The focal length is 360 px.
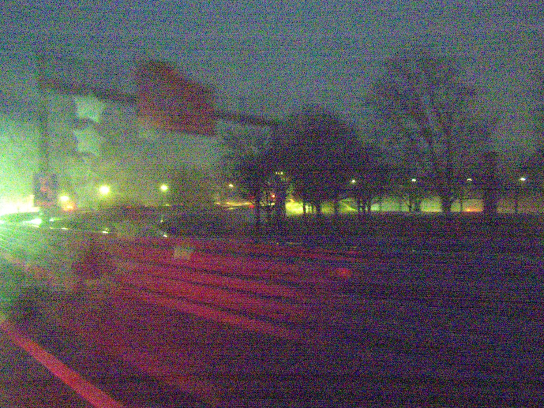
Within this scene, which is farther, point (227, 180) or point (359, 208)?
point (359, 208)

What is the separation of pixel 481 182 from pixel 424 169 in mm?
13483

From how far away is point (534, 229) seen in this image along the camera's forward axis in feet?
126

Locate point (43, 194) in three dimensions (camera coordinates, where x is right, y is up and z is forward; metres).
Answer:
(-8.40, 0.34, 13.06)

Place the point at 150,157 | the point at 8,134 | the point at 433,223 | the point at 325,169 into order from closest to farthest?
the point at 8,134 → the point at 150,157 → the point at 325,169 → the point at 433,223

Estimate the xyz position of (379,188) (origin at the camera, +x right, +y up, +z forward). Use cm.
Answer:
(846, 115, 2918)

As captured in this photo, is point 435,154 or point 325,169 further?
point 435,154

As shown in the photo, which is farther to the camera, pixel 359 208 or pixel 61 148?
pixel 359 208

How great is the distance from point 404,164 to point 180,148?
88.5 feet

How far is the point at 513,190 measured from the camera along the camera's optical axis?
2538 cm

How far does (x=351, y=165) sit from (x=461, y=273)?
24.2 metres

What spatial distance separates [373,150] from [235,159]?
15.5 m

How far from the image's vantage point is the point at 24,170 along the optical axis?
42.0 ft

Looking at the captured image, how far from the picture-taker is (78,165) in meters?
13.6

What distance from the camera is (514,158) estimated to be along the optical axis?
26.2m

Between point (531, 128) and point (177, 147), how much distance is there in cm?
1825

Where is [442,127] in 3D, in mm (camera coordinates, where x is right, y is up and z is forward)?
(17293, 7566, 37972)

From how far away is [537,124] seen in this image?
64.9 feet

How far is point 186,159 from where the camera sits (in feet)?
56.5

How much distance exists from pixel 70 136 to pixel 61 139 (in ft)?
1.21

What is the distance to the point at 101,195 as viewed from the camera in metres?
14.0

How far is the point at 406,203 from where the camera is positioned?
224 ft

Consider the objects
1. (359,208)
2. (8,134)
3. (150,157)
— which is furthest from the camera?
(359,208)
